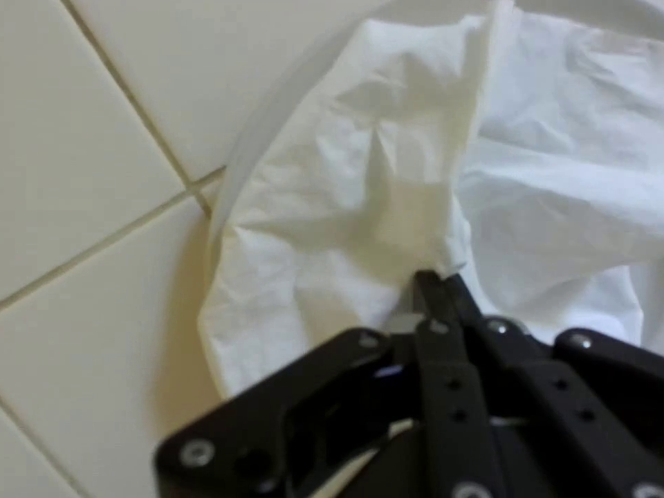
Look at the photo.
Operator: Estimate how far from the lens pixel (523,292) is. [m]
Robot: approximately 0.176m
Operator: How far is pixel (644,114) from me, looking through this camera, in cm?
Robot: approximately 16.8cm
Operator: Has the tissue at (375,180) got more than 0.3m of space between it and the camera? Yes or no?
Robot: no
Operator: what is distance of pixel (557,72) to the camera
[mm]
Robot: approximately 166mm
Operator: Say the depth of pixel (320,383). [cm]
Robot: approximately 10.4cm
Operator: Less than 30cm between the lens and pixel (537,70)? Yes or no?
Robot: yes
